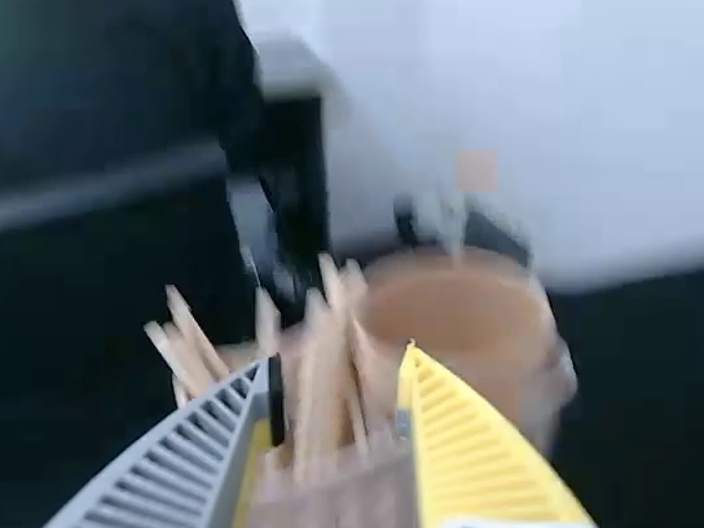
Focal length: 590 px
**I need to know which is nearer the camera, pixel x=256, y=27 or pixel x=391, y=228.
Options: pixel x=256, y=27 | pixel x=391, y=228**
pixel x=256, y=27

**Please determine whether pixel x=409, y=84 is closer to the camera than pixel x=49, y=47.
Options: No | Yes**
No

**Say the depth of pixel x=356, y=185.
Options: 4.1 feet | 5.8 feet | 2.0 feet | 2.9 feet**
5.8 feet

